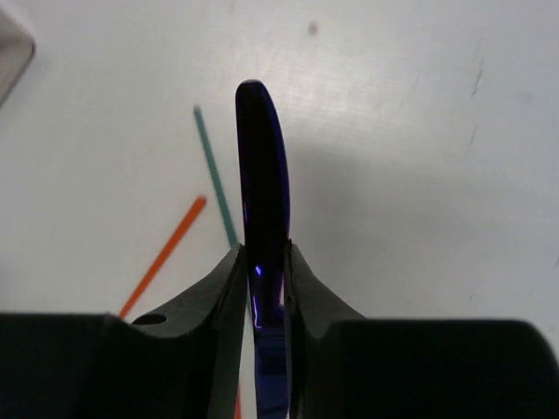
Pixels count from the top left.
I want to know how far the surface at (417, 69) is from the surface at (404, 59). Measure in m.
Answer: 0.011 metres.
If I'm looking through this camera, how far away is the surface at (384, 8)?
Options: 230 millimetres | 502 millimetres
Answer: 230 millimetres
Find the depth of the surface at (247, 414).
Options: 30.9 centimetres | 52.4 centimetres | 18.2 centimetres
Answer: 30.9 centimetres
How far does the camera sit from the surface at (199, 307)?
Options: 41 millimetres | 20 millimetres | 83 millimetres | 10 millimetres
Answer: 83 millimetres
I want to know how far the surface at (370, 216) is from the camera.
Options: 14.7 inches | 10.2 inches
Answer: 10.2 inches
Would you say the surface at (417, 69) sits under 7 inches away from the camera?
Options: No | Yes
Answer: No
